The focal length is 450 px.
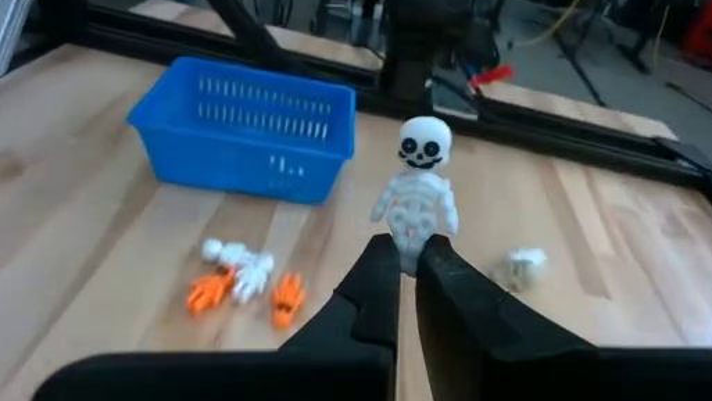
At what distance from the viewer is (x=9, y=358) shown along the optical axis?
22.8 centimetres

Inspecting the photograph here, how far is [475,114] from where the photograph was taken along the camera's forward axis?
1.591 ft

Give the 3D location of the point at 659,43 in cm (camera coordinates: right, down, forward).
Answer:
(271.7, -140.1, 386.5)

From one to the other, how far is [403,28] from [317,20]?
7.778 ft

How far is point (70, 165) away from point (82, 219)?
0.06 m

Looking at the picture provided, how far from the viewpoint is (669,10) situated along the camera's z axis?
375.4 cm

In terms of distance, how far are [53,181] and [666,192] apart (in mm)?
581

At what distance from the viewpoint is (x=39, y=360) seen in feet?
0.75

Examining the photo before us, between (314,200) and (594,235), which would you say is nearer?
(314,200)

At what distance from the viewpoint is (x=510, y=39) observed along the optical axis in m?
3.51

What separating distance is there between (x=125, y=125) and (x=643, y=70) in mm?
4275

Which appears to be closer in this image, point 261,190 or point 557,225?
point 261,190

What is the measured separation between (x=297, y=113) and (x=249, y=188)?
100 millimetres

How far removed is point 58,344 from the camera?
23.7 centimetres

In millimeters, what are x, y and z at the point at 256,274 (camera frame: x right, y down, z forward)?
(-61, 45, 283)

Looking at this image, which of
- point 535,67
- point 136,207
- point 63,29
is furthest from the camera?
point 535,67

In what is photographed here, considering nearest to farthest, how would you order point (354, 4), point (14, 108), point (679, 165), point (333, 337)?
point (333, 337) → point (14, 108) → point (679, 165) → point (354, 4)

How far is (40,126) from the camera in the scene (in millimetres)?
368

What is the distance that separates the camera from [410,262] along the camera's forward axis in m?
0.10

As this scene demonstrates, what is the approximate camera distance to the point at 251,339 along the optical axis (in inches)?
10.19

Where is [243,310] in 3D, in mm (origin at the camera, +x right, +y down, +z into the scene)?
(-66, 65, 273)

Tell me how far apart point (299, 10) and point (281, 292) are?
2821mm

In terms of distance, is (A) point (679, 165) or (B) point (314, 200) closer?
(B) point (314, 200)
